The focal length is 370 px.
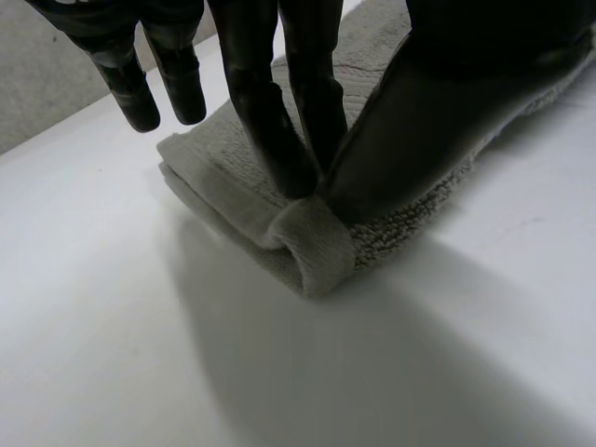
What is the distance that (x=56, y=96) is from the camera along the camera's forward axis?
0.586 meters

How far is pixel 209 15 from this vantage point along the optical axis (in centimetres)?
64.8

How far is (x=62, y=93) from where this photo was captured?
58.9 cm

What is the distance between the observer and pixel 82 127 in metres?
0.477

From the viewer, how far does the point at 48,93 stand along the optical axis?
1.902ft

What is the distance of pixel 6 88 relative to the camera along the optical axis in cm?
55.3

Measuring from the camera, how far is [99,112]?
511 millimetres
